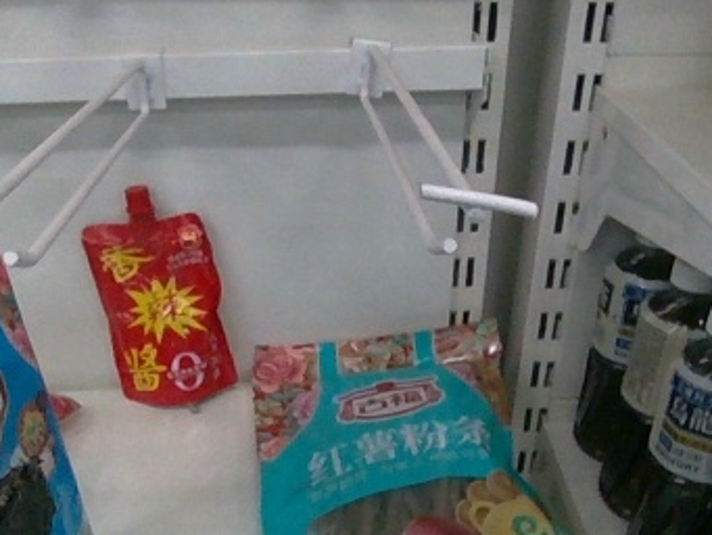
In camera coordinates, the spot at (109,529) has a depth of 53.8 cm.
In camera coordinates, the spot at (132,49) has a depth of 55.6 cm.
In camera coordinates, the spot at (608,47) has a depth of 60.5 cm.
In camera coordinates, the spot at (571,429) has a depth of 73.3 cm.
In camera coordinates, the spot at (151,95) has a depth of 54.9 cm.
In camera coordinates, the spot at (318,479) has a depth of 54.5 cm.
